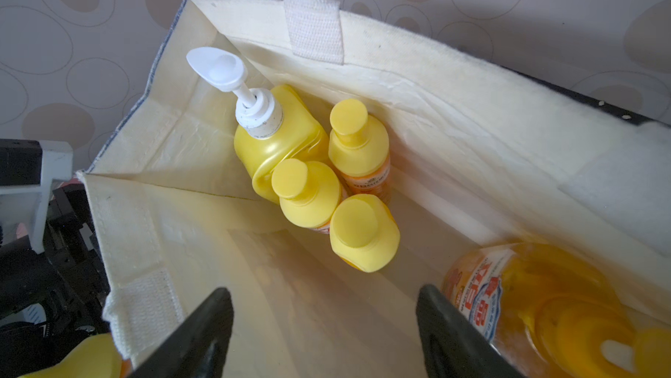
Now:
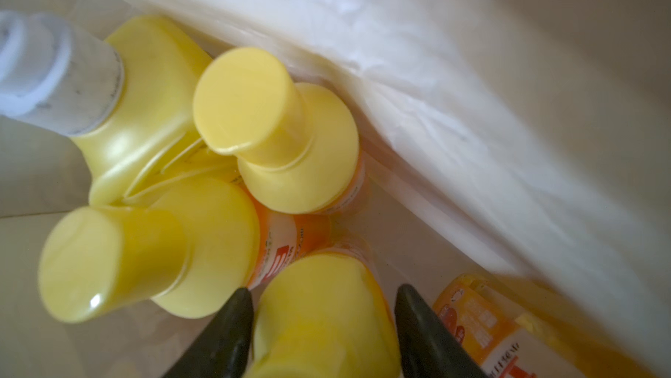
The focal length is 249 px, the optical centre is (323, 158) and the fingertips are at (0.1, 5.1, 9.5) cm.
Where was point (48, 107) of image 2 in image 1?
[265, 123]
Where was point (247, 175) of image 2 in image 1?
[336, 155]
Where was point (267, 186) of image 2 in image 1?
[347, 158]
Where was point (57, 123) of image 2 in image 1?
[262, 131]
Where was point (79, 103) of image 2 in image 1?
[273, 123]
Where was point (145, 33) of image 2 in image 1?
[286, 94]
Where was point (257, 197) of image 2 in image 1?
[339, 167]
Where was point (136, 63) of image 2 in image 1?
[286, 107]
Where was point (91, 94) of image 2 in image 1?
[276, 119]
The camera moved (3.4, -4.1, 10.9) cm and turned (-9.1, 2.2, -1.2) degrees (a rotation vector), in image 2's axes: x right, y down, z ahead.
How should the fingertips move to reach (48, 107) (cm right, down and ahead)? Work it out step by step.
In image 1: (265, 123)
Lens distortion: small
With the camera's turn undone = (265, 123) rotated by (9.1, -2.2, 1.2) degrees = (254, 79)
Disparity in x = 254 - 48 = 206 px
Pixels from centre = 254 - 323 = -69 px
Depth = (focal length × move right - pixels from centre × move ahead) / disparity = (249 × 3.4 - (-69) × 10.9) / 206 = (846.6 - (-752.1)) / 206 = 1598.7 / 206 = 7.8 cm
Right of the camera = (x - centre x) × depth / focal length = (48 - 323) × 7.8 / 249 = -8.6 cm
Down from the camera = (y - centre y) × depth / focal length = (107 - 158) × 7.8 / 249 = -1.6 cm
Offset = (right, down, depth) - fingertips = (-8.6, -1.6, 7.8) - (0.1, 5.1, 9.5) = (-8.7, -6.7, -1.7) cm
Between the fingers? no
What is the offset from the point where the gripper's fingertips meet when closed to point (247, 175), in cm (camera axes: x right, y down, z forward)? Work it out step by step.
In image 1: (336, 155)
Lens distortion: small
With the camera's turn undone = (336, 155) rotated by (9.1, -2.2, 1.2) degrees = (327, 115)
Disparity in x = 327 - 247 = 80 px
Pixels from centre = 327 - 323 = 4 px
Depth = (focal length × move right - pixels from centre × move ahead) / disparity = (249 × 3.4 - 4 × 10.9) / 80 = (846.6 - 43.6) / 80 = 803 / 80 = 10.0 cm
Right of the camera = (x - centre x) × depth / focal length = (247 - 323) × 10.0 / 249 = -3.1 cm
Down from the camera = (y - centre y) × depth / focal length = (175 - 158) × 10.0 / 249 = 0.7 cm
Offset = (right, down, depth) - fingertips = (-3.1, 0.7, 10.0) - (0.1, 5.1, 9.5) = (-3.2, -4.4, 0.5) cm
Between the fingers? no
